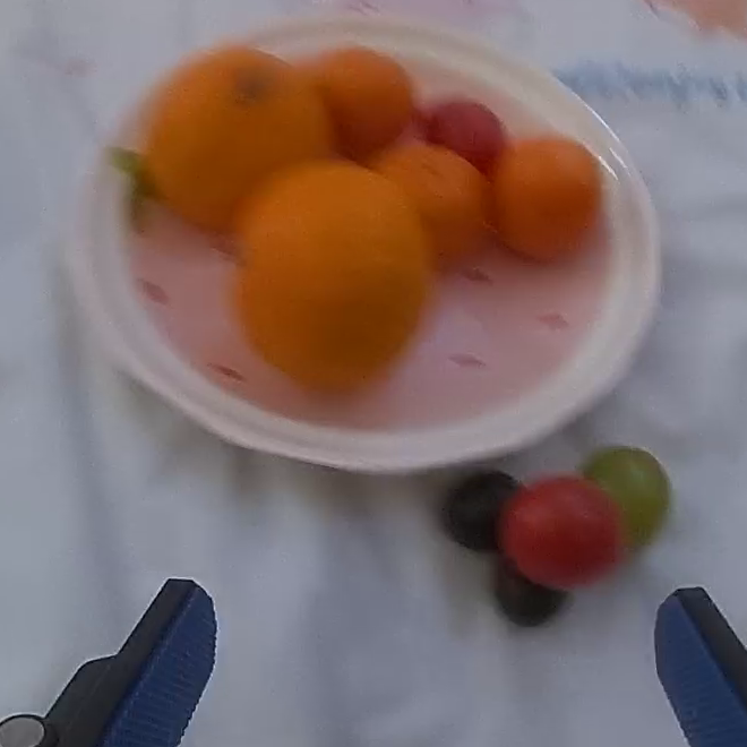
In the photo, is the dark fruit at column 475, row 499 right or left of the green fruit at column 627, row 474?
left
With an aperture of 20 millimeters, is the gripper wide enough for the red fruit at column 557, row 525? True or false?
false
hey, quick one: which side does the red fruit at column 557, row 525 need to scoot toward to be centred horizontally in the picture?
left
